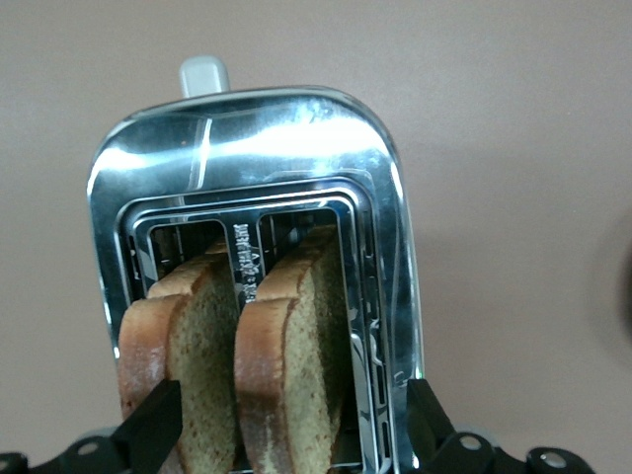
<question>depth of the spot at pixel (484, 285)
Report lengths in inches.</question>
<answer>around 14.2 inches</answer>
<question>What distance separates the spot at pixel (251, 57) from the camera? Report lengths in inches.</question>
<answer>around 13.1 inches</answer>
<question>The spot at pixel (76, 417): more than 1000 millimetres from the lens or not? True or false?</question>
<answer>false</answer>
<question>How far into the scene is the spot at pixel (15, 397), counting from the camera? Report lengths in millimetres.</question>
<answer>around 404 millimetres</answer>
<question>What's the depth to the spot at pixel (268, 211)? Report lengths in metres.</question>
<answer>around 0.169 metres</answer>
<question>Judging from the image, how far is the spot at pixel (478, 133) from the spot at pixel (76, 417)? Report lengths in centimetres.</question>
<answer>around 49.5 centimetres</answer>
